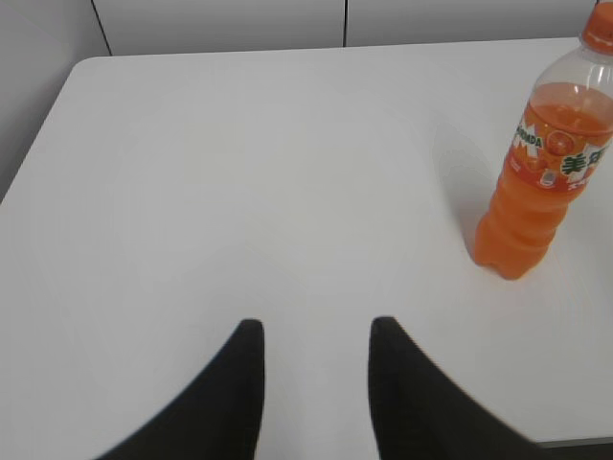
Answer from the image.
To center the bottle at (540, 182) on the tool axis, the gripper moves 16.4 cm right and 2.5 cm down.
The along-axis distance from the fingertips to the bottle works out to 22.9 cm.
